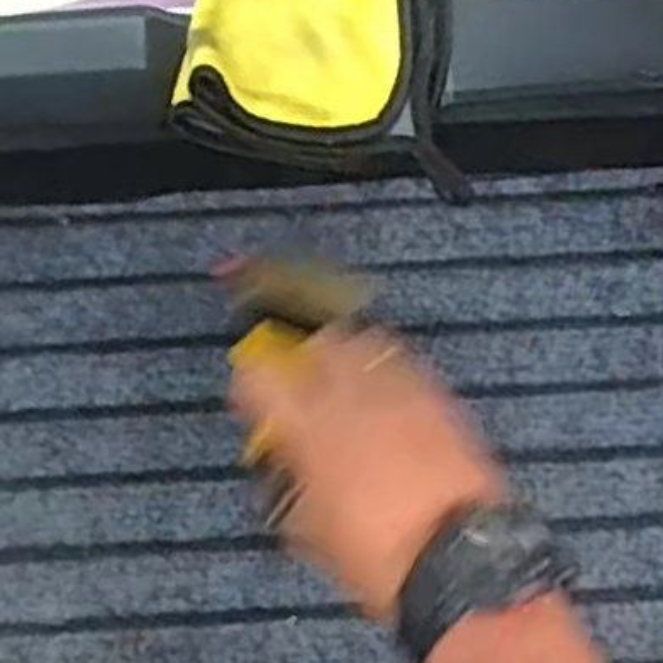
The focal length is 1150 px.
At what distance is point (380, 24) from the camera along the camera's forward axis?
0.561 metres

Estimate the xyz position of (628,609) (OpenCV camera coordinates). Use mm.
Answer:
(150, 140, 587)

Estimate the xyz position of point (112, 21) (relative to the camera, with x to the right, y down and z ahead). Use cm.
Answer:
(-11.1, -15.7, 57.7)

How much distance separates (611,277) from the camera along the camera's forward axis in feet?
2.045

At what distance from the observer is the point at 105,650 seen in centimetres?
56.9

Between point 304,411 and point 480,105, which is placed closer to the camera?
point 304,411

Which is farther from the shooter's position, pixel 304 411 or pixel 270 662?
pixel 270 662

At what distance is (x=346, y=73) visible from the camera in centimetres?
55.4

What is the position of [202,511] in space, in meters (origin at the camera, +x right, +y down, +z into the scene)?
(-0.066, 0.092, 0.586)

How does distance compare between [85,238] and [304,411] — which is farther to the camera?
[85,238]

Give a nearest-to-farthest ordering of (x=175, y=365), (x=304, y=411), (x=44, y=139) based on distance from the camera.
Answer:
(x=304, y=411) → (x=44, y=139) → (x=175, y=365)

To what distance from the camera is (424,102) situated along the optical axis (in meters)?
0.540

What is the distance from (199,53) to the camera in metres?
0.531

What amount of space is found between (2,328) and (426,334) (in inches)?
8.86

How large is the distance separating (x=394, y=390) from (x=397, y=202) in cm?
16.8

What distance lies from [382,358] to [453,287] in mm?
129

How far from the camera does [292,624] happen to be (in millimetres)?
576

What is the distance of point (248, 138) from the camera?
537 mm

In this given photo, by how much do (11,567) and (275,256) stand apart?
21.0 cm

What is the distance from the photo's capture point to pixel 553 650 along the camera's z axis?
41.1 centimetres

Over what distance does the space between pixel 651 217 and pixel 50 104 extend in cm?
32.3

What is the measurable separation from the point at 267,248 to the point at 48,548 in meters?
0.193

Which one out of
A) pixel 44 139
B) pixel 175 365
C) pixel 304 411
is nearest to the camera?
pixel 304 411
